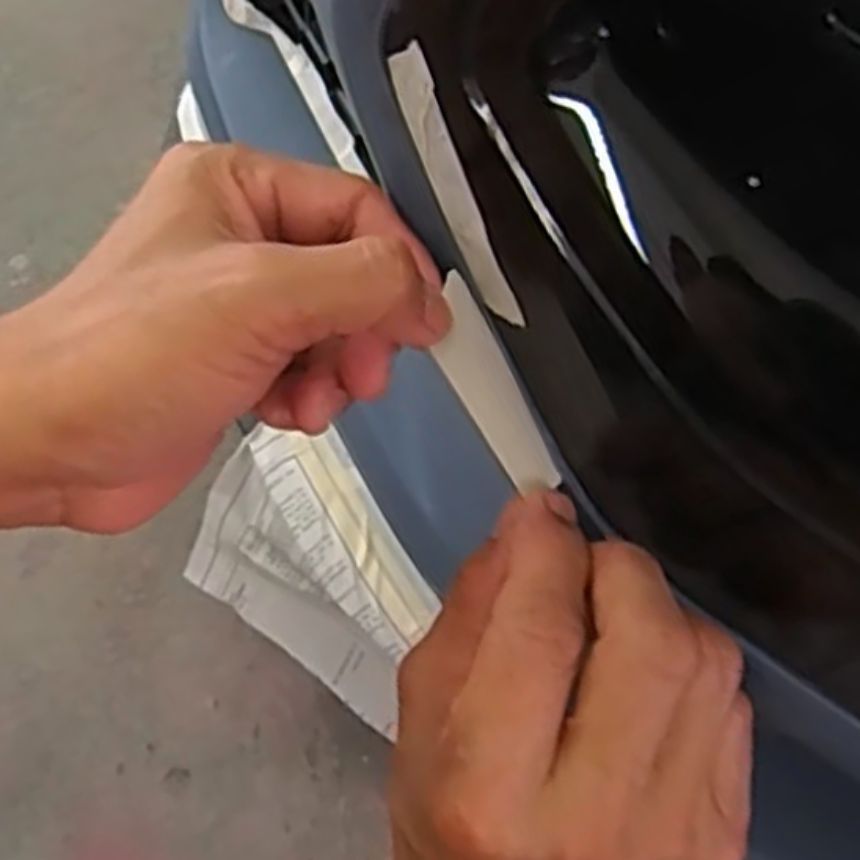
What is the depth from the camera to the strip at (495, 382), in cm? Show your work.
Edge pixels: (444, 280), (555, 489)
Actual size across the line of sight: about 6.3 cm
Size in pixels = sqrt((555 - 444)^2 + (489 - 280)^2) = 237 px
Focal length: about 1030 px
Distance = focal length * actual size / size in pixels = 1030 * 6.3 / 237 = 27.4 cm
